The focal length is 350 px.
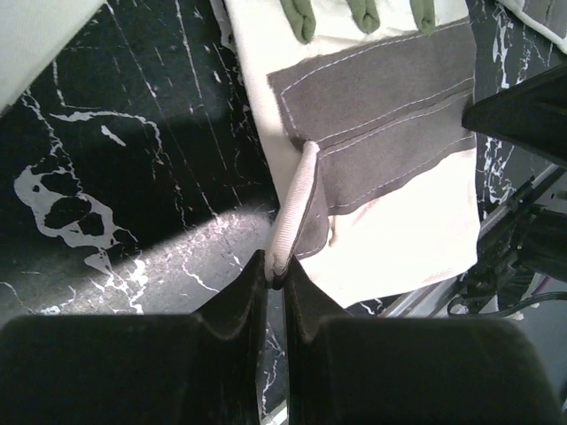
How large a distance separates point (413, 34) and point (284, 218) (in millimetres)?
119

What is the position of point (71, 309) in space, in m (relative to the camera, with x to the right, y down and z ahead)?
(-0.088, 0.040, 0.148)

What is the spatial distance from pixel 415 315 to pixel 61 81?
0.293 meters

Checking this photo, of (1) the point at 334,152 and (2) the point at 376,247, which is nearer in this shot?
(1) the point at 334,152

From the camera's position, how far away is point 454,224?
22.8 centimetres

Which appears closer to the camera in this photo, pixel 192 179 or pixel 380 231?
pixel 192 179

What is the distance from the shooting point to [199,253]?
0.173 m

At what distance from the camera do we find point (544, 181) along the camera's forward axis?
1.184 feet

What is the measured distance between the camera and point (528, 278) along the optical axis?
1.312 feet

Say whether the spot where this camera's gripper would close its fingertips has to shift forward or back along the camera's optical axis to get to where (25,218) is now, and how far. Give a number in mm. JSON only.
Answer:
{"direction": "back", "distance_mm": 18}

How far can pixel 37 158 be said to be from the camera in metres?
0.128

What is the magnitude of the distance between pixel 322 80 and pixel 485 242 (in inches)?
9.91

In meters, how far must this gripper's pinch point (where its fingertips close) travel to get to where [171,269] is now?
0.054

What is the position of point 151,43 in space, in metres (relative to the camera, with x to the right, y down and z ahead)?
(-0.050, -0.069, 0.138)

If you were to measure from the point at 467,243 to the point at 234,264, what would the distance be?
0.533 feet

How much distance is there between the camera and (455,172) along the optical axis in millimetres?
219

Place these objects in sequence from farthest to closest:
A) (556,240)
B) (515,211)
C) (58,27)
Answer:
(515,211) > (556,240) > (58,27)

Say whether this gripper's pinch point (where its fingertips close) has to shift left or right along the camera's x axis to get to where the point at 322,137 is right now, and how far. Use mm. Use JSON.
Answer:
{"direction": "right", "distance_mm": 22}

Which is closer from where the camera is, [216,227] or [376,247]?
[216,227]

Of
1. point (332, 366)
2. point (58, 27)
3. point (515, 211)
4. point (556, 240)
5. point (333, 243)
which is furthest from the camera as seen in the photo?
point (515, 211)

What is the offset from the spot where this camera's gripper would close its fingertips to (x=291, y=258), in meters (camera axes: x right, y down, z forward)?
(0.006, -0.002, -0.019)

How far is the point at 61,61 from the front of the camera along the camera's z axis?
0.124 m

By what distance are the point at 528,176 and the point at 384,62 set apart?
26.6cm

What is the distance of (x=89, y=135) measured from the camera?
0.443ft

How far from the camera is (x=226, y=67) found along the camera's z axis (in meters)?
0.156

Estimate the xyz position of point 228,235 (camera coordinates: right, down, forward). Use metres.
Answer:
(-0.025, 0.010, 0.179)

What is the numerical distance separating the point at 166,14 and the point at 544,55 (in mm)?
322
